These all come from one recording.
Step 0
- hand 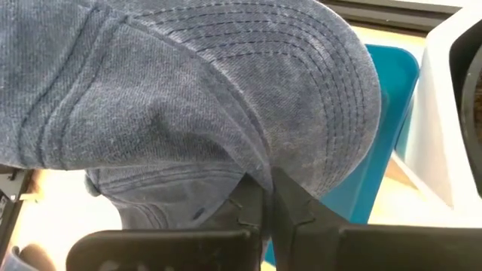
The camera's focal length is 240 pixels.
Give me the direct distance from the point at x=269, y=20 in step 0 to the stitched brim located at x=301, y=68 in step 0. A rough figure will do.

About 2 centimeters, straight-line.

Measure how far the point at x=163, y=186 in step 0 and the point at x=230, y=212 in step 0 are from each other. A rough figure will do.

Somewhere around 5 centimeters.

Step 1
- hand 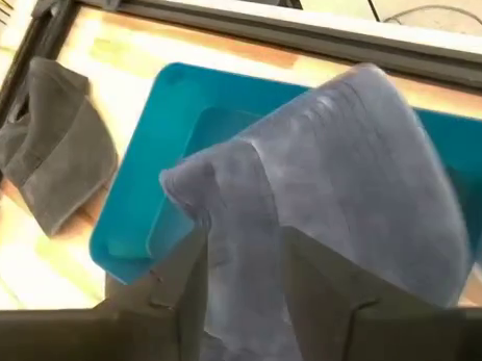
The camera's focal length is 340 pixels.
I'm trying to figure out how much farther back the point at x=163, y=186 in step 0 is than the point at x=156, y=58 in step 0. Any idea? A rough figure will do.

The point at x=163, y=186 in step 0 is 2 centimeters farther back.

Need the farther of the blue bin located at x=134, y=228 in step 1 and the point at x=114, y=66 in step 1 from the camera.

The point at x=114, y=66 in step 1 sits farther back.

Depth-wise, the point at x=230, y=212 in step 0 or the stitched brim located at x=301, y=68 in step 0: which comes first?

That's the point at x=230, y=212 in step 0.

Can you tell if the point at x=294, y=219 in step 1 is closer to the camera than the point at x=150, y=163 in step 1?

Yes.

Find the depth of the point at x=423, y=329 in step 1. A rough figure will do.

5 centimeters.

